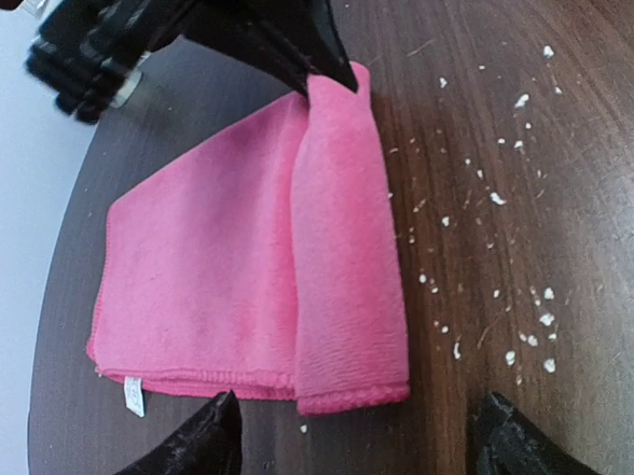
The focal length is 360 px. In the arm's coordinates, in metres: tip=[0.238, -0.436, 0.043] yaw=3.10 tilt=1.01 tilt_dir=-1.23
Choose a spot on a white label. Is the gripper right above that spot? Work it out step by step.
White label: pixel (133, 383)
Where the gripper would land: (400, 412)
Error right in the image ~ -0.182 m
Error up in the image ~ 0.000 m
Image right, in the arm's axes = (cos(yaw), sin(yaw)) = (cos(3.10), sin(3.10)) = (-0.999, 0.042)
Image up, in the arm's axes = (-sin(yaw), cos(yaw)) = (-0.042, -0.999)
Move = error right * image right + error up * image up = -0.182 * (-0.999, 0.042) + 0.000 * (-0.042, -0.999) = (0.182, -0.008) m
Target = tip + move = (0.238, -0.436) + (0.182, -0.008) = (0.420, -0.444) m
Length of the move = sqrt(0.182**2 + (-0.008)**2) = 0.182 m
Lined up (within 0.02 m)? 0.182 >= 0.02, so no
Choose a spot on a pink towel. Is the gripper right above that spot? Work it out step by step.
Pink towel: pixel (250, 283)
Where the gripper would land: (400, 412)
Error right in the image ~ -0.065 m
Error up in the image ~ 0.053 m
Image right, in the arm's axes = (cos(yaw), sin(yaw)) = (cos(3.10), sin(3.10)) = (-0.999, 0.042)
Image up, in the arm's axes = (-sin(yaw), cos(yaw)) = (-0.042, -0.999)
Move = error right * image right + error up * image up = -0.065 * (-0.999, 0.042) + 0.053 * (-0.042, -0.999) = (0.063, -0.056) m
Target = tip + move = (0.238, -0.436) + (0.063, -0.056) = (0.301, -0.492) m
Length of the move = sqrt(0.063**2 + (-0.056)**2) = 0.084 m
Lined up (within 0.02 m)? 0.084 >= 0.02, so no
